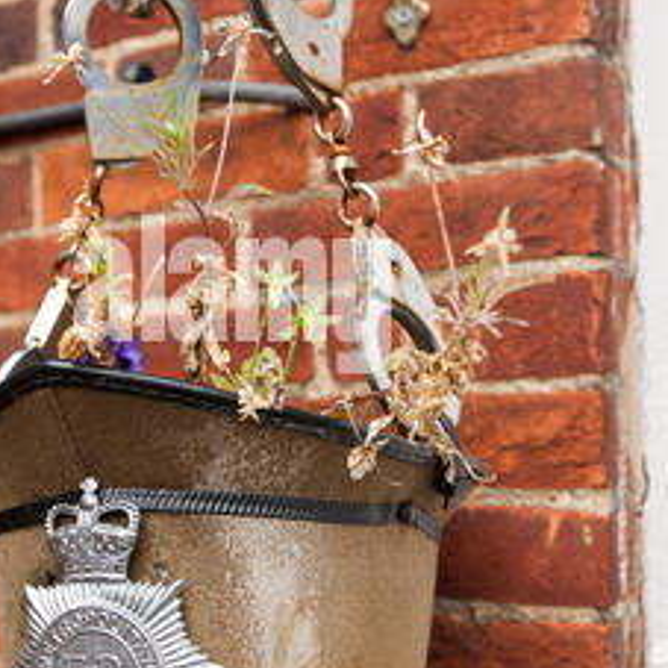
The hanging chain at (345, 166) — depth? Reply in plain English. Relative to the camera, the hanging chain at (345, 166) sits at a depth of 875 millimetres.
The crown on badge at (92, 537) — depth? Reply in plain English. Relative to the camera, the crown on badge at (92, 537) sits at a depth of 849 millimetres.
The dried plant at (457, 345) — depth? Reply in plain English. Relative to the camera, the dried plant at (457, 345) sits at a depth of 866 millimetres.
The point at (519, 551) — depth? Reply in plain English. Relative to the camera, the point at (519, 551) sits at a depth of 1015 millimetres.
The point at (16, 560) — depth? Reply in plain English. Relative to the camera, the point at (16, 560) sits at a depth of 887 millimetres.
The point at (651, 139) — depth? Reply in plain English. Relative to the camera, the point at (651, 139) sits at a depth of 1039 millimetres.
